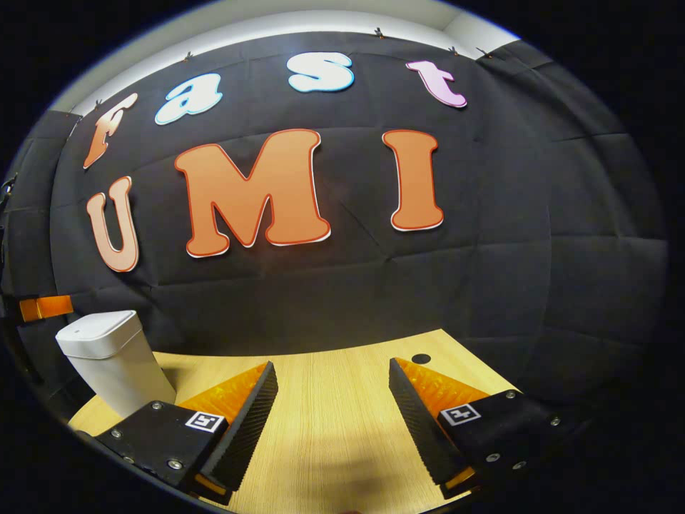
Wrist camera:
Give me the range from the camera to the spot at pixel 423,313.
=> 0.763m
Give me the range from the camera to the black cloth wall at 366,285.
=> 0.683m
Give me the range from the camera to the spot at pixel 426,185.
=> 0.645m
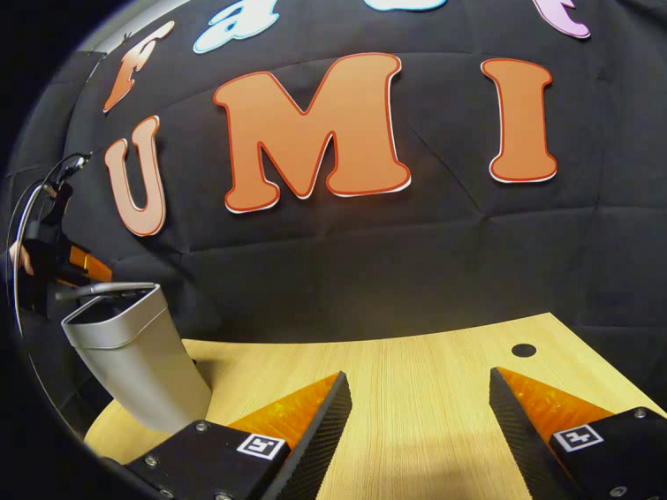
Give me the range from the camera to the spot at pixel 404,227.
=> 0.592m
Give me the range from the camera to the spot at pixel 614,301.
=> 0.584m
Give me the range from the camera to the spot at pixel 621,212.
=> 0.489m
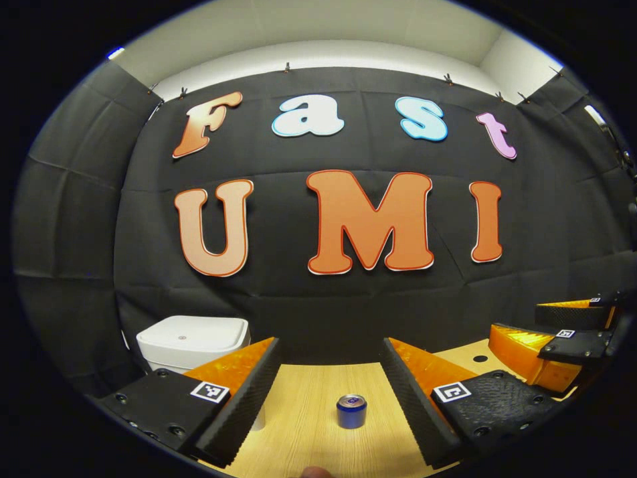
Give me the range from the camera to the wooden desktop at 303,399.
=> 0.444m
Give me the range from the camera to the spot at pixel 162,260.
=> 0.626m
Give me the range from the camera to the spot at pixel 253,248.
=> 0.592m
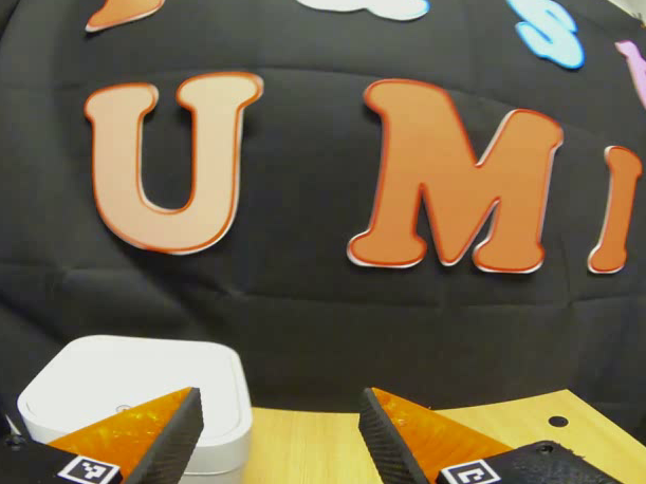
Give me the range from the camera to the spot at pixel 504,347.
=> 0.459m
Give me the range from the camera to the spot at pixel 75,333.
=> 0.411m
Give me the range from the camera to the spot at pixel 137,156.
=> 0.354m
